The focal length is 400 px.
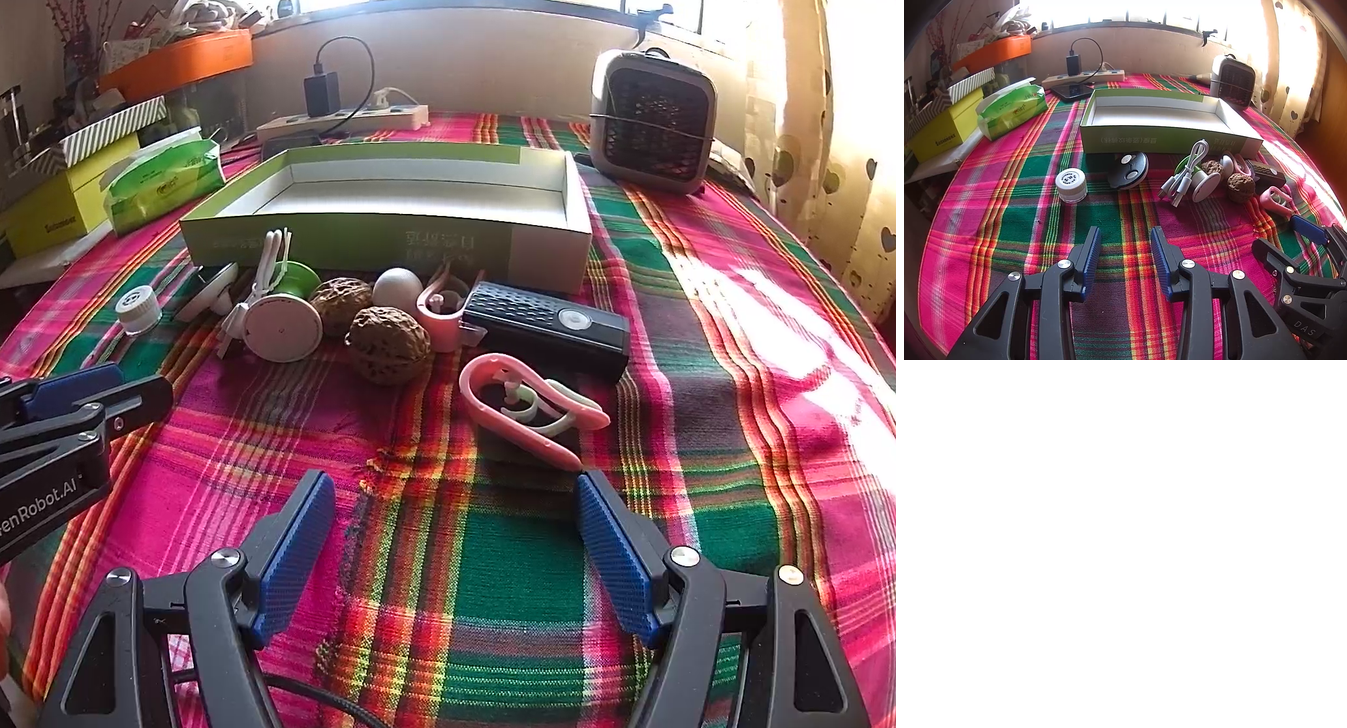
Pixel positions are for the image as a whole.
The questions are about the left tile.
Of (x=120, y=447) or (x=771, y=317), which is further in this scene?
(x=771, y=317)

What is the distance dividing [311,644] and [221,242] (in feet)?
0.72

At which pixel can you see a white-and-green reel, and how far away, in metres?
(280,321), 0.150 metres

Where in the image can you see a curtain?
(845, 99)

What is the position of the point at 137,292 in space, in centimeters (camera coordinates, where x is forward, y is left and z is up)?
(18.2, 18.3, 4.4)

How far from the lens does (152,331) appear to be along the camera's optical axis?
0.18m

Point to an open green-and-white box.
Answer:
(388, 239)

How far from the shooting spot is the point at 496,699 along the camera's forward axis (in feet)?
0.25

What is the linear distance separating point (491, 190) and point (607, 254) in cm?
11.3

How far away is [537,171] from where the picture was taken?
283 millimetres

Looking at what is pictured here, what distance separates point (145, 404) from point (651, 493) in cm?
19.3

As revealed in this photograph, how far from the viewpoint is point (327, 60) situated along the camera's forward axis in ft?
1.75

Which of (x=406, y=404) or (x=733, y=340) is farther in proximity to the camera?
(x=733, y=340)

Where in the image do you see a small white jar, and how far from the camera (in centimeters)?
(139, 310), 17.4 centimeters

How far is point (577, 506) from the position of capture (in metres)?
0.11

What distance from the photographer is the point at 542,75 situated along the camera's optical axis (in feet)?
1.71

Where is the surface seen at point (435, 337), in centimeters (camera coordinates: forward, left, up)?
(16.1, 0.5, 1.1)

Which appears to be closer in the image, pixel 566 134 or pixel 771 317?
pixel 771 317

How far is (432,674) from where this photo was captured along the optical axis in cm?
8.2

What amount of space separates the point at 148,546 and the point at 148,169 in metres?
0.40

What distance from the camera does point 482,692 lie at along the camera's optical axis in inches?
3.05
